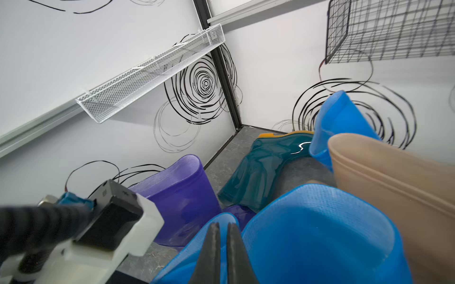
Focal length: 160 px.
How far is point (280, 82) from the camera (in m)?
0.57
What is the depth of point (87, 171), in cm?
42.5
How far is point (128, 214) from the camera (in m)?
0.10
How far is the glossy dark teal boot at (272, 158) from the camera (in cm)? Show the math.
Real size ≈ 28.9 cm
Edge pixels: (233, 203), (297, 131)
Size in the image = √((297 − 233)² + (203 − 131)²) = 96 px
Distance from the camera = focal length × real size / size in the image = 160 × 28.9 / 96 = 48.2 cm
